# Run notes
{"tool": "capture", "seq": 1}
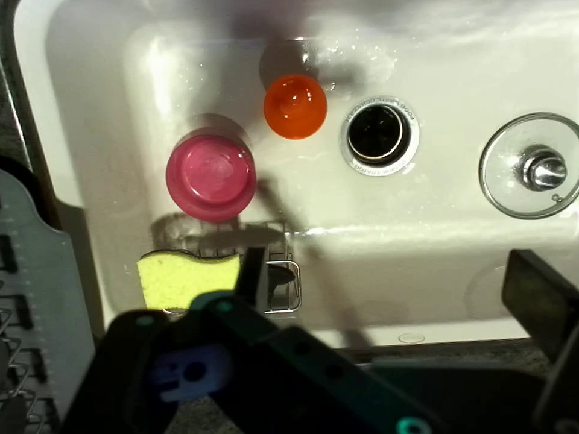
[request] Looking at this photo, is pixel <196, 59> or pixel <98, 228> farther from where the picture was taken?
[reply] Pixel <196, 59>.
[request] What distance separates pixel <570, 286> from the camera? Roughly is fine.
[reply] Approx. 13 centimeters.
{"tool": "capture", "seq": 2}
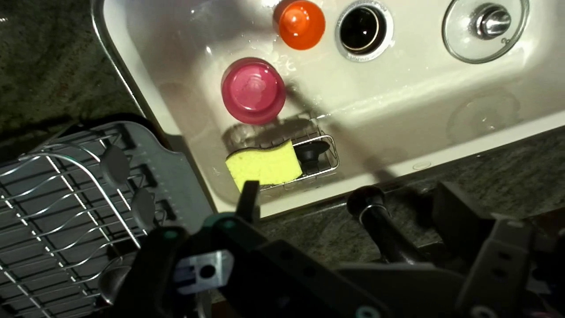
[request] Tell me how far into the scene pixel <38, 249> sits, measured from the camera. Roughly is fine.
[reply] Approx. 49 centimeters.
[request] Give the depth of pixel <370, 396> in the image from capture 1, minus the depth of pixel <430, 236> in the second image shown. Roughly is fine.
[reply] -49 centimeters.
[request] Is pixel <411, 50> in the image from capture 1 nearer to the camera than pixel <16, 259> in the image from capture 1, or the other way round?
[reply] Pixel <16, 259> in the image from capture 1.
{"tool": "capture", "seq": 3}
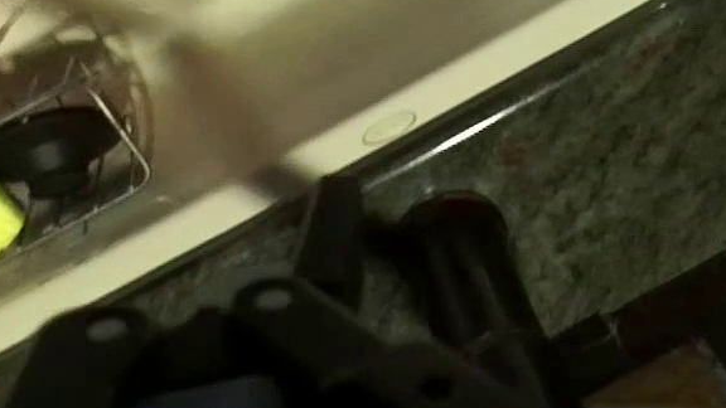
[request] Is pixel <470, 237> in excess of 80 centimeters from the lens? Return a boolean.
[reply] False
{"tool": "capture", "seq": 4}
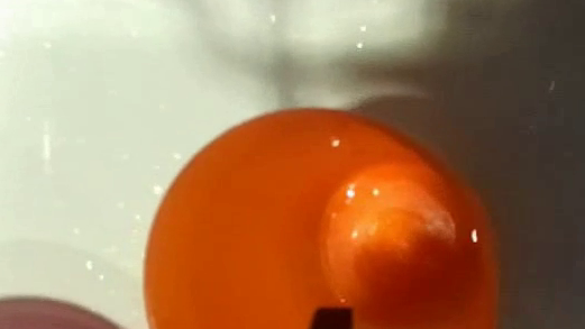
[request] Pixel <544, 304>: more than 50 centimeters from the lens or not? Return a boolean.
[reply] False
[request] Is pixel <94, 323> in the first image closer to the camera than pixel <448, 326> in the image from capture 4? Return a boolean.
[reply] False
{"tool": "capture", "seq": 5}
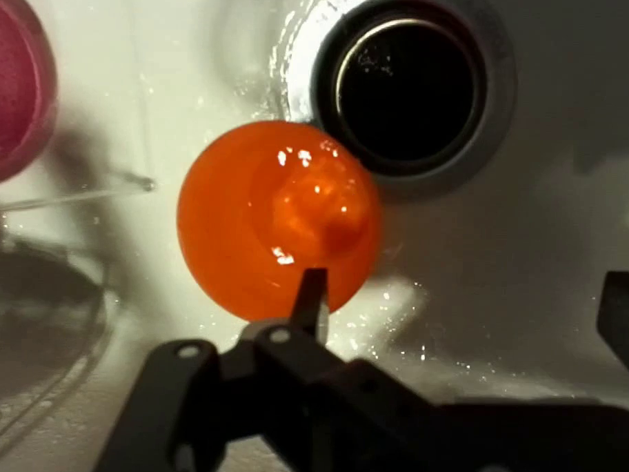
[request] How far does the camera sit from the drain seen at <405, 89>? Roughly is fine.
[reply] Approx. 25 centimeters.
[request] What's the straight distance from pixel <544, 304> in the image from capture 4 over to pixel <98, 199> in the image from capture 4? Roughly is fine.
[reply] Approx. 15 centimeters.
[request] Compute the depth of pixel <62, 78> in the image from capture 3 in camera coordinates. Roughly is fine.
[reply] Approx. 63 centimeters.
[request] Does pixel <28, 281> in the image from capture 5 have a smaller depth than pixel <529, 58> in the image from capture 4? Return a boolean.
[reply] False
